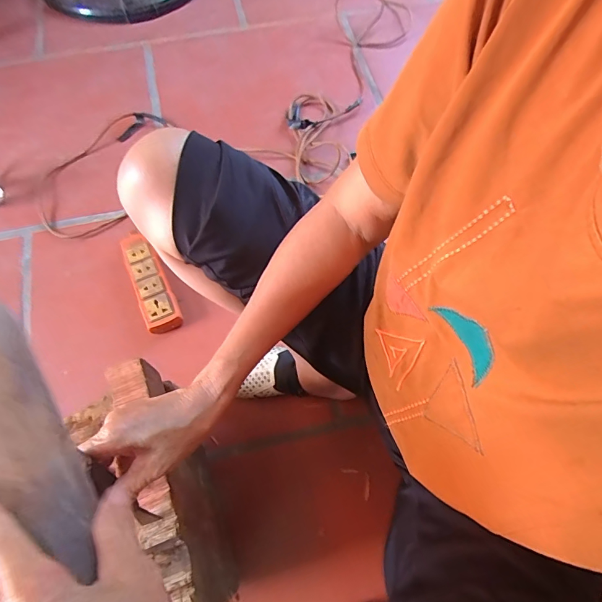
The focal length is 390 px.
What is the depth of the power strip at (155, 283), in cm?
72.7
